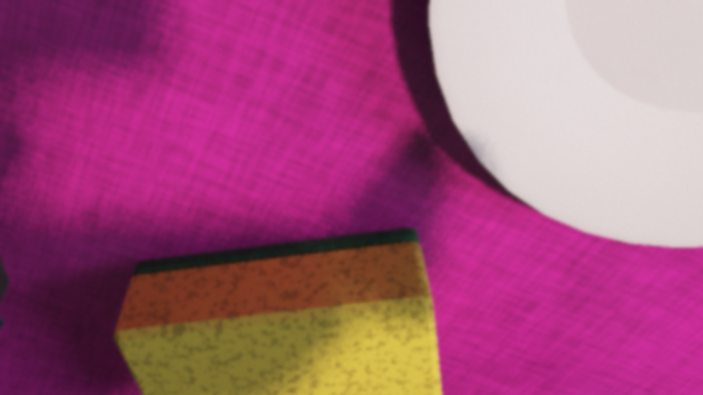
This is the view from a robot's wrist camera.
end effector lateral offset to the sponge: 1.2 cm left
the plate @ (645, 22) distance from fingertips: 11.8 cm
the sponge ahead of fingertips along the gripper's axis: 5.6 cm
